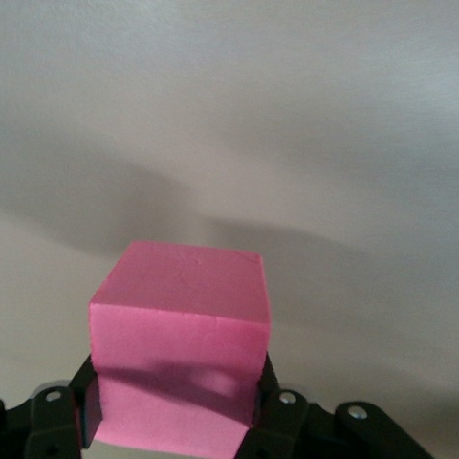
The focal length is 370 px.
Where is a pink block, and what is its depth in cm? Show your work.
Location: (180, 322)
Endpoints: (91, 340), (264, 359)
Apparent size = √((264 − 91)² + (359 − 340)²) = 174 px
True size ≈ 5.6 cm
Distance = focal length × true size ÷ apparent size = 370 × 5.6 ÷ 174 = 11.9 cm
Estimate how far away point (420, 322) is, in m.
0.263
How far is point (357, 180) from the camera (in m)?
0.221
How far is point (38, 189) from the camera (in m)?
0.245
